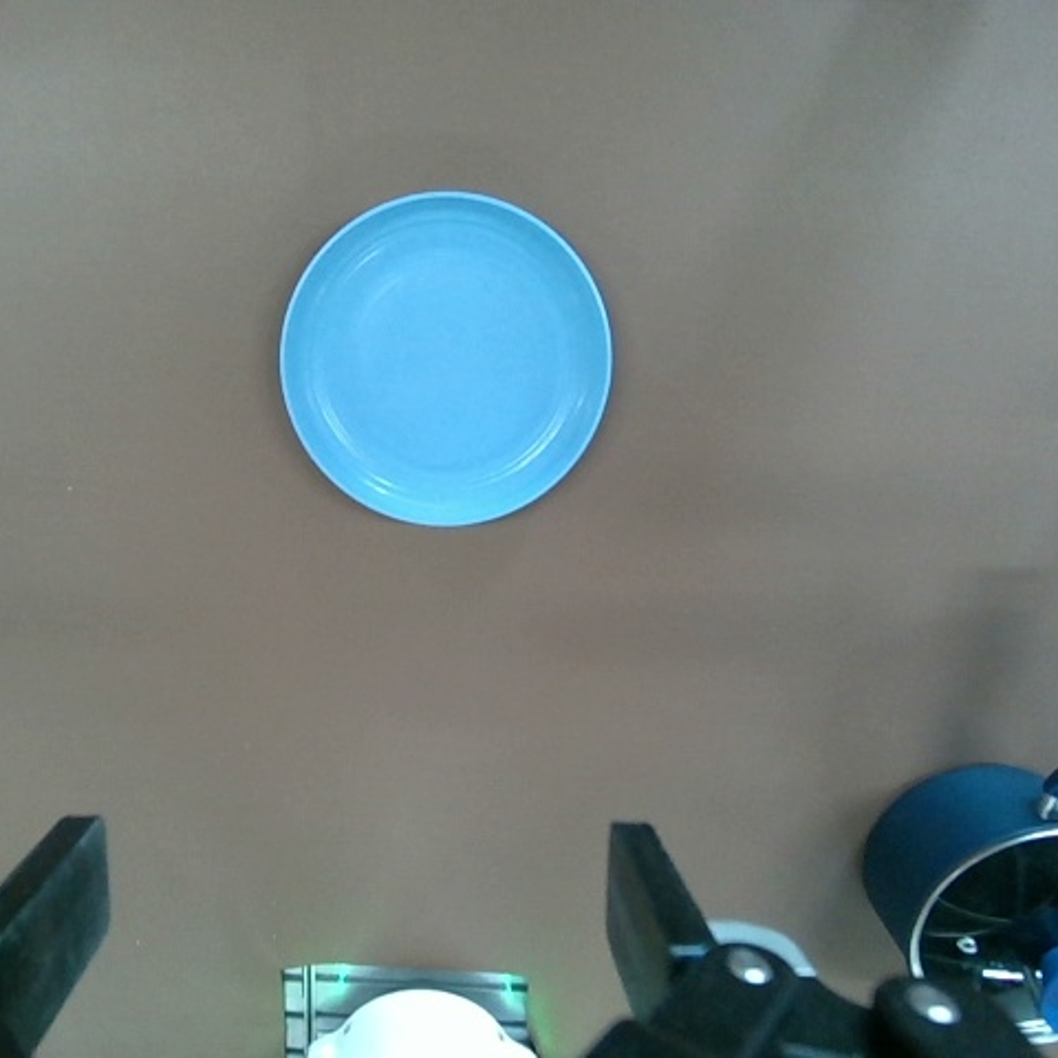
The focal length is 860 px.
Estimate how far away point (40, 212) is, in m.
0.516
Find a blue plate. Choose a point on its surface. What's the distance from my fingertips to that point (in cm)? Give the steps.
Where the fingertips would meet: at (366, 843), depth ≈ 16.4 cm
Blue plate: at (448, 336), depth ≈ 52.7 cm
Forward = object depth - fingertip depth = 52.7 - 16.4 = 36.3 cm
Right of the fingertips ≈ 2.7 cm
Down from the fingertips ≈ -18.1 cm
Total distance = sqrt(forward^2 + right^2 + down^2) = sqrt(36.3^2 + 2.7^2 + (-18.1)^2) = 40.7 cm
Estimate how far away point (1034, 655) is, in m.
0.579
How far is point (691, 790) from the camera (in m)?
0.617
